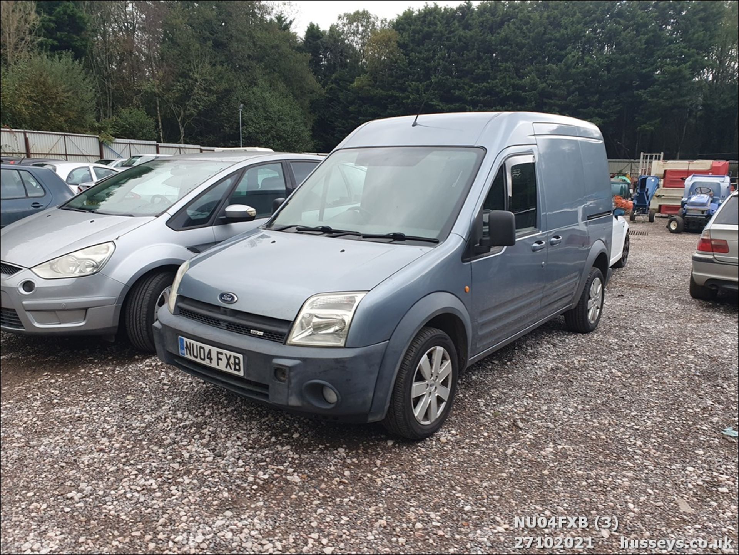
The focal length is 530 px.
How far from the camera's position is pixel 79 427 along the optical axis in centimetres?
286

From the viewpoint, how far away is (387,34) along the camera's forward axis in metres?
43.8

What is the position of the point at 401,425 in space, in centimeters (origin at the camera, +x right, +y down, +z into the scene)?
(18, 81, 292)

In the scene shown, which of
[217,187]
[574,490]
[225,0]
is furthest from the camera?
[225,0]

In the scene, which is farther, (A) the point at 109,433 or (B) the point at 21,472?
(A) the point at 109,433

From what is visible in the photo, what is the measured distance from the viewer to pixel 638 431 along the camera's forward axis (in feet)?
9.64

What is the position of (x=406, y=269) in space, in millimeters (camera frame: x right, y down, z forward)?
(201, -46, 2875)

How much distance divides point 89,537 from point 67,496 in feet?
0.93

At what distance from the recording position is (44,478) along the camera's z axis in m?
2.21

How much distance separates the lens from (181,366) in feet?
10.1

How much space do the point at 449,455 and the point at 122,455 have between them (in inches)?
67.8

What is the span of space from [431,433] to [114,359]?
96.9 inches

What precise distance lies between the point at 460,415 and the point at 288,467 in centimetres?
123

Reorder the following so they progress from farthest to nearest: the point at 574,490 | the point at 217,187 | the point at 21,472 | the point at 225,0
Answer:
the point at 225,0 → the point at 217,187 → the point at 574,490 → the point at 21,472

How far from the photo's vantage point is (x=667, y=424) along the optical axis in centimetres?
290

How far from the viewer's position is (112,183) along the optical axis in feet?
16.4

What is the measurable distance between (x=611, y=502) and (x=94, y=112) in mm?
3079

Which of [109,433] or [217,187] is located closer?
[109,433]

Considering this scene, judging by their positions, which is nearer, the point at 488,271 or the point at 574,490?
the point at 574,490

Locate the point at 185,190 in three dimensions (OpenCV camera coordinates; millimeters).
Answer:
(-1608, -761, 4641)

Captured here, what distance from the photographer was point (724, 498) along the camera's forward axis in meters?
2.00

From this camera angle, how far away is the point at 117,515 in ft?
7.03

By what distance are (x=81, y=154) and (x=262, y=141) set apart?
21.6 metres
